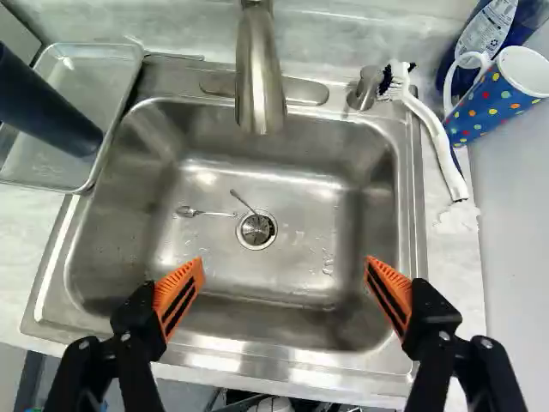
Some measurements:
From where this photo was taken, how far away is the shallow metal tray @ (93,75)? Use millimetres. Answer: 421
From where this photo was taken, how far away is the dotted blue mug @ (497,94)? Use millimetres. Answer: 265
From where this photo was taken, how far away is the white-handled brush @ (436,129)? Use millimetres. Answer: 368
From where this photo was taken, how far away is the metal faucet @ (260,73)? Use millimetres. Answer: 177
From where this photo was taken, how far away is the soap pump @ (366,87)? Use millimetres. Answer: 360
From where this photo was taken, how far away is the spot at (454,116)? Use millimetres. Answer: 341
